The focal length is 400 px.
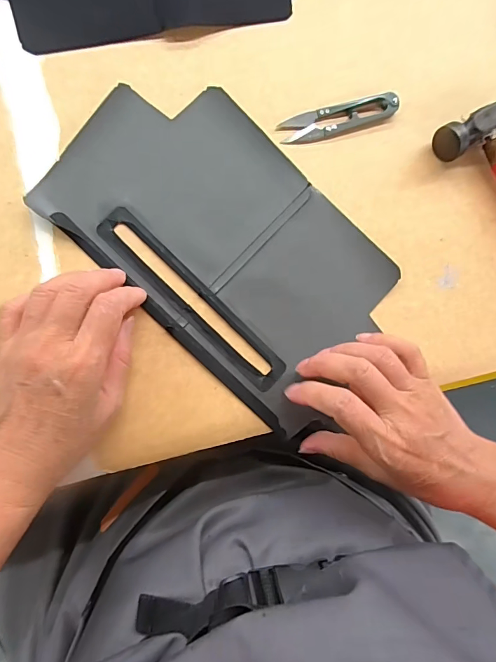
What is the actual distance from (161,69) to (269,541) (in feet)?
1.184

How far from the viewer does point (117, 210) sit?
29.8 centimetres

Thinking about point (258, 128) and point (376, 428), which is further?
point (258, 128)

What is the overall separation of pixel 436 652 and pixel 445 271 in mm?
265

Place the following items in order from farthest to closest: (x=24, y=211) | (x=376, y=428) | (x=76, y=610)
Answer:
(x=76, y=610) > (x=24, y=211) > (x=376, y=428)

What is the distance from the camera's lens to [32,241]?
0.948 feet

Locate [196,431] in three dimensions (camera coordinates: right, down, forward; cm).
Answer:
(-3.9, 7.6, 29.9)

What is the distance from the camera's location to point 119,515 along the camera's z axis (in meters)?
0.350

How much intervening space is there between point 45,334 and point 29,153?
0.482ft

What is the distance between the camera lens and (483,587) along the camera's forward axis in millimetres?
198

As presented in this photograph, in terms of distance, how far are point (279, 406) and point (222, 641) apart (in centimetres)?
15.6

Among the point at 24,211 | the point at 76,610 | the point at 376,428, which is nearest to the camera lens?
the point at 376,428

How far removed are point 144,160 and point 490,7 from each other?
13.33 inches

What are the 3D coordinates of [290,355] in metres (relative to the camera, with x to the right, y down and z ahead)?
(0.033, 0.019, 0.311)

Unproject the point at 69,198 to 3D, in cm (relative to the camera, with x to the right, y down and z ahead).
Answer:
(-13.1, -9.7, 29.2)

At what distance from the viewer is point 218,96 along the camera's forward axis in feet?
1.028

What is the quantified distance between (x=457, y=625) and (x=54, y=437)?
23.0cm

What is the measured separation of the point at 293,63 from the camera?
325mm

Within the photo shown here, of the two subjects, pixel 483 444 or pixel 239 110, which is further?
pixel 239 110

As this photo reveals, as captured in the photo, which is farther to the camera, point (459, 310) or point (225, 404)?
point (459, 310)

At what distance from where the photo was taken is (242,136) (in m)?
0.312

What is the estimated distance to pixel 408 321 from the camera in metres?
0.328

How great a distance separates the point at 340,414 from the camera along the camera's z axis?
0.255 m
